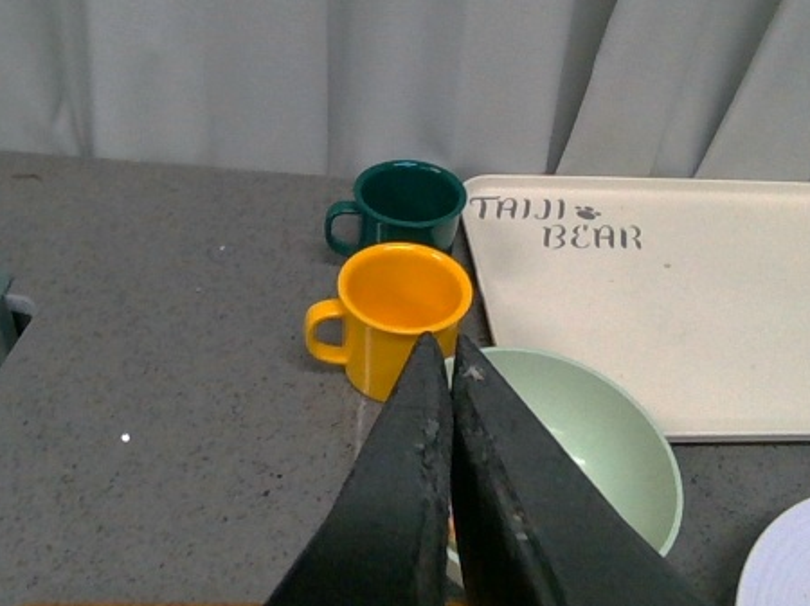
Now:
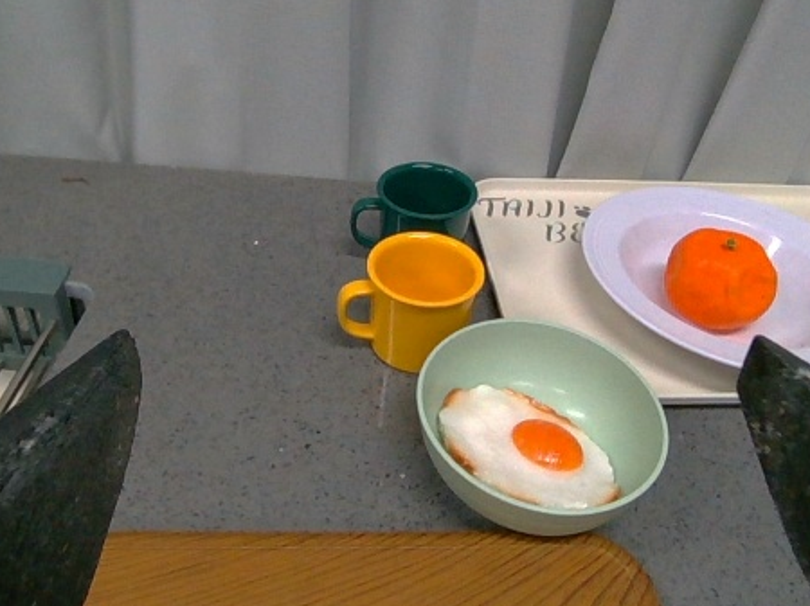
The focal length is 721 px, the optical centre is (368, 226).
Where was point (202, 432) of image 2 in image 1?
[146, 477]
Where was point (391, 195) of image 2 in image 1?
[369, 199]
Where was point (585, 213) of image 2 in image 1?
[588, 214]
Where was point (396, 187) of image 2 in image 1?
[375, 191]
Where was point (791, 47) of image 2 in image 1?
out of view
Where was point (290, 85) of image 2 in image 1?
[261, 72]
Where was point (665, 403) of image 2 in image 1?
[674, 442]
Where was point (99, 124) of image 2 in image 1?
[55, 115]
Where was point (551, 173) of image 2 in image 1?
[551, 168]
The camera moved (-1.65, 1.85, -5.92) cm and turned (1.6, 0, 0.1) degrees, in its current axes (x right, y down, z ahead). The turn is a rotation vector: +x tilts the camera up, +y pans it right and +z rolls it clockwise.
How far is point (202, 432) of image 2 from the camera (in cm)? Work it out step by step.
In image 1: (146, 477)
Lens distortion: small
With the camera's turn undone = (146, 477) rotated by (-1.6, 0, -0.1) degrees = (144, 500)
Disparity in y = 500 - 432 = 68 px
Pixels from centre = 500 - 226 = 274 px
Depth = (focal length * move down - pixels from centre * move ahead) / disparity = (721 * 1.85 - 274 * (-5.92)) / 68 = (1333.85 - (-1622.08)) / 68 = 2955.93 / 68 = 43.5 cm
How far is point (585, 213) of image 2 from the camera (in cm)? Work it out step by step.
In image 1: (588, 214)
Lens distortion: small
With the camera's turn undone = (588, 214) rotated by (-1.6, 0, -0.1) degrees = (588, 234)
Disparity in y = 234 - 213 = 21 px
Pixels from centre = 234 - 226 = 8 px
Depth = (focal length * move down - pixels from centre * move ahead) / disparity = (721 * 1.85 - 8 * (-5.92)) / 21 = (1333.85 - (-47.36)) / 21 = 1381.21 / 21 = 65.8 cm
